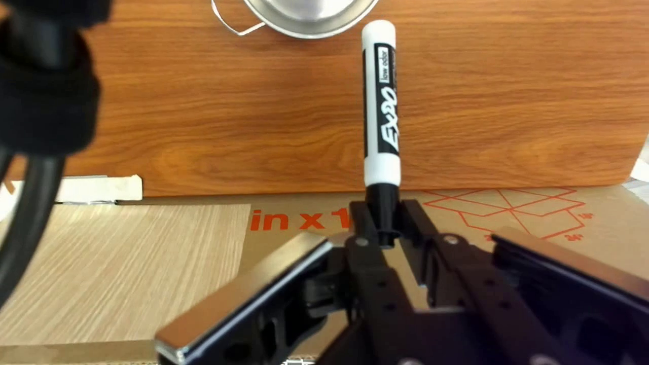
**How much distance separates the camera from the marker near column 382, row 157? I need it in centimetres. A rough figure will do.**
about 17 cm

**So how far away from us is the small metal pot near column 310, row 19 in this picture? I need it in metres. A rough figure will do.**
about 0.29 m

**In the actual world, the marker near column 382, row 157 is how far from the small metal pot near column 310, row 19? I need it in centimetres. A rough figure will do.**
about 17 cm

